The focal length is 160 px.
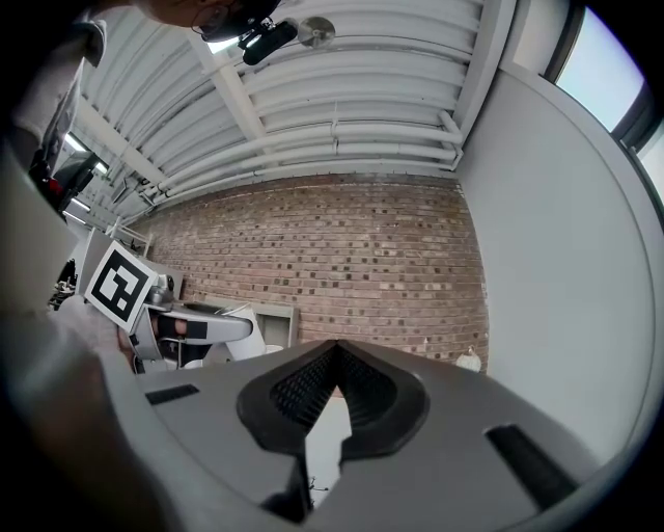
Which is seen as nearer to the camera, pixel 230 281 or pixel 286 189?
pixel 230 281

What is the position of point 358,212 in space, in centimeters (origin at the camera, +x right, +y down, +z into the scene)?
(17.7, -41.2, 119.5)

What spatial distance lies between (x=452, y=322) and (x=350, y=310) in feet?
2.33

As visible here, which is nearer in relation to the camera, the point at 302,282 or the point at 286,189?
the point at 302,282

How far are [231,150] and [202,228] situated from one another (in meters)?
0.89

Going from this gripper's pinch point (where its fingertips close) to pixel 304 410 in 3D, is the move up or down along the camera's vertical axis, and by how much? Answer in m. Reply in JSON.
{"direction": "down", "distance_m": 0.028}

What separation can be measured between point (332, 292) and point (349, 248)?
0.33 metres

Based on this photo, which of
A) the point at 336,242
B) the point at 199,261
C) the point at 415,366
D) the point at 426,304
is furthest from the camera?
the point at 199,261

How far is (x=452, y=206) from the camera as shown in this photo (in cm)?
111.8

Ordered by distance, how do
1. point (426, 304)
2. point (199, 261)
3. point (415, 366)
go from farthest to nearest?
1. point (199, 261)
2. point (426, 304)
3. point (415, 366)

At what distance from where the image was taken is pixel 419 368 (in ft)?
0.21

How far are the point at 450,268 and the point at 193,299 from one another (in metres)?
2.21

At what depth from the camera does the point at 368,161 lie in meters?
1.16

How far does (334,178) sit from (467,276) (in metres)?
1.36

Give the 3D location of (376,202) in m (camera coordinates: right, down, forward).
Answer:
(0.326, -0.509, 1.206)

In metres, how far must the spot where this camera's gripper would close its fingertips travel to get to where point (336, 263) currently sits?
0.99

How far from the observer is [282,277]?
111.9 cm

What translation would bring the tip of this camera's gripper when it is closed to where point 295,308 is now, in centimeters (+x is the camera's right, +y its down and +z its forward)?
(-24.6, 21.5, 83.8)

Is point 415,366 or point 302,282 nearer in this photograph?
point 415,366

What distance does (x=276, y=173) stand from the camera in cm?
142.7

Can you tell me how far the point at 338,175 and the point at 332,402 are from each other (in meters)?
1.76

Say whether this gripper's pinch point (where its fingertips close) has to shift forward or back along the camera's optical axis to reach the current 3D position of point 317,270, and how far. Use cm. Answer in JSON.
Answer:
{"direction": "forward", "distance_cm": 99.5}

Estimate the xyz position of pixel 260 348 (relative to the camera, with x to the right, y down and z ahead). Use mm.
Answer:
(-106, 118, 196)

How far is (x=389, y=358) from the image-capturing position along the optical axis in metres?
0.08

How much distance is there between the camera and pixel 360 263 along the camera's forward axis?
107.8 centimetres

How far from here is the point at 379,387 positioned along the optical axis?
0.06 m

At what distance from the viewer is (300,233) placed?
3.954 feet
